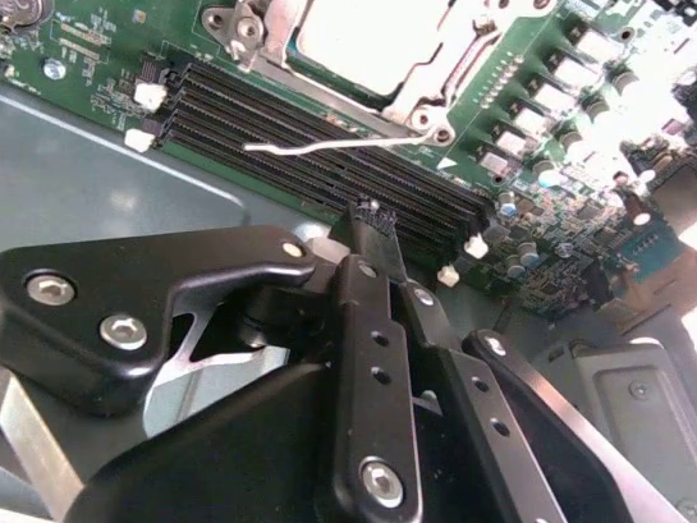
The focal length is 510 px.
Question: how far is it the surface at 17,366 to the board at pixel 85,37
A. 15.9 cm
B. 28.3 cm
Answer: A. 15.9 cm

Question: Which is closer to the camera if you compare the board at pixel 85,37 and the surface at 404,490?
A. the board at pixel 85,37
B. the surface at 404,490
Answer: B. the surface at 404,490

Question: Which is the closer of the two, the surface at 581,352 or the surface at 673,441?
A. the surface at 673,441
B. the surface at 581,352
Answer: A. the surface at 673,441

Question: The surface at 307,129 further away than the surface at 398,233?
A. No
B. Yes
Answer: A. No

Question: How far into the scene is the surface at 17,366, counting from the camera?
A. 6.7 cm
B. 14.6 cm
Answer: A. 6.7 cm

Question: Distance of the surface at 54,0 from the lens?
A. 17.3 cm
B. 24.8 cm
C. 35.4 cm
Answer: A. 17.3 cm

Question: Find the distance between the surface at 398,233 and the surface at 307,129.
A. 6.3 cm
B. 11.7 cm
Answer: A. 6.3 cm

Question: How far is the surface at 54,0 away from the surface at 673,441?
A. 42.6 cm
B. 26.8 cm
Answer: B. 26.8 cm

